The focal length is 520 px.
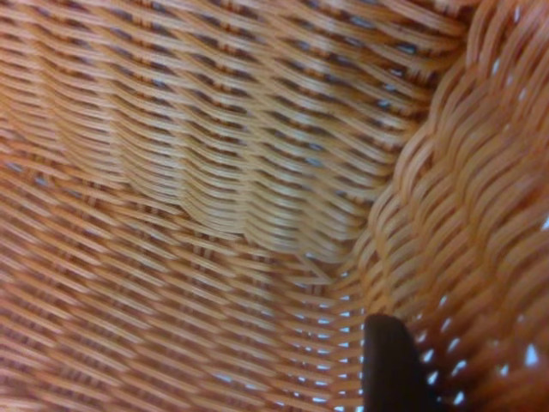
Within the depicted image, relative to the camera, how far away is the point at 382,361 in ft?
0.337

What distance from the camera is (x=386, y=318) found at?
119 mm

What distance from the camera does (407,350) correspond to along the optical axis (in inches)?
4.06

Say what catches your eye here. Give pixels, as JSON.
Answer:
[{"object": "wicker", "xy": [214, 172]}]

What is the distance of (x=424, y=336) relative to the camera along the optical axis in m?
0.113

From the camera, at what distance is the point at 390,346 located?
0.106 m

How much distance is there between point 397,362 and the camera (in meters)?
0.100
